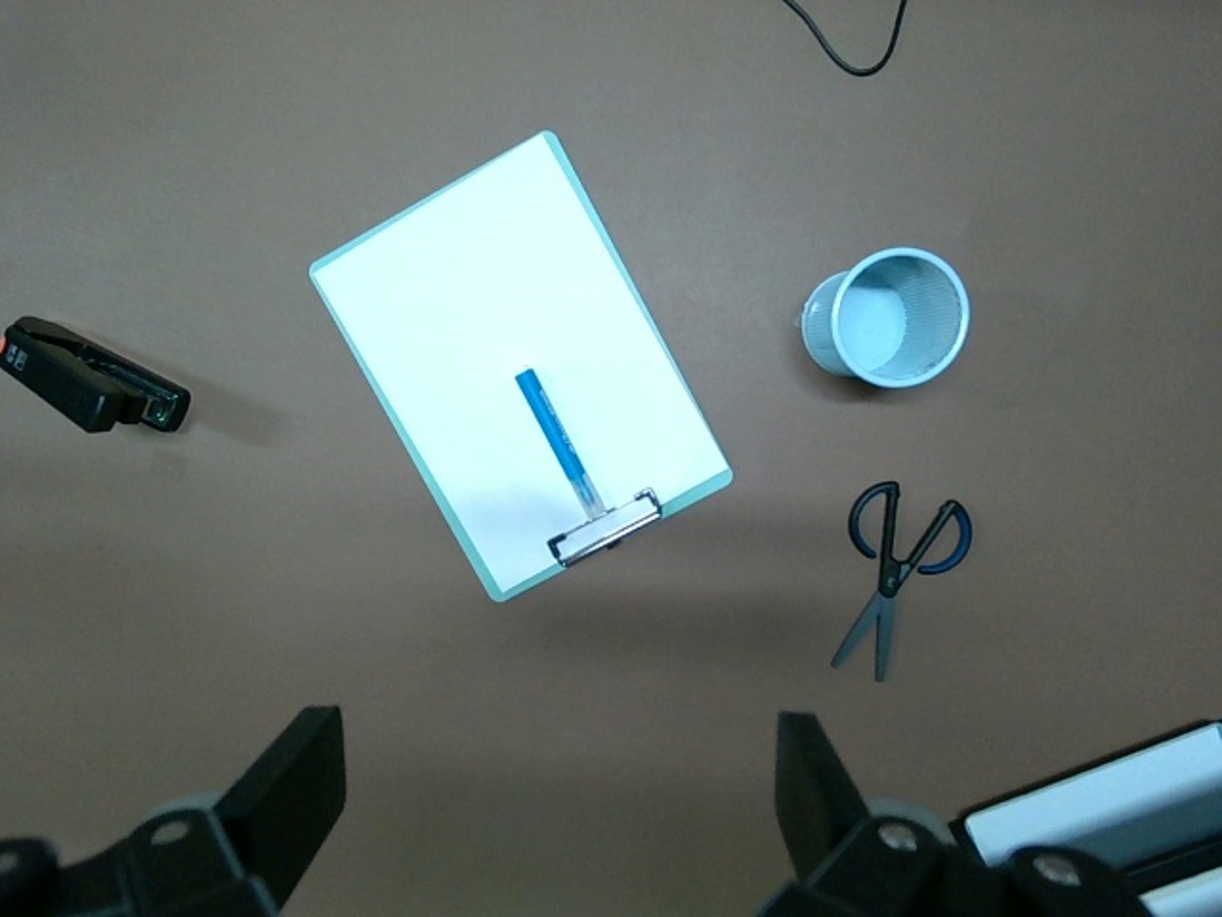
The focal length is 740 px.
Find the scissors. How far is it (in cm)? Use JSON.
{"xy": [892, 572], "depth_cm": 59.0}
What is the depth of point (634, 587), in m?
0.604
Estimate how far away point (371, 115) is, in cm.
57.2
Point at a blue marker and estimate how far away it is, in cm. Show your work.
Pixel: (541, 405)
Endpoints: (523, 371), (598, 516)
Apparent span = sqrt((598 - 523)**2 + (516 - 371)**2) = 163 px
Physical span ~ 12.9 cm
Distance = focal length * physical span / apparent span = 740 * 12.9 / 163 = 58.6 cm
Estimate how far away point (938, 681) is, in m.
0.602
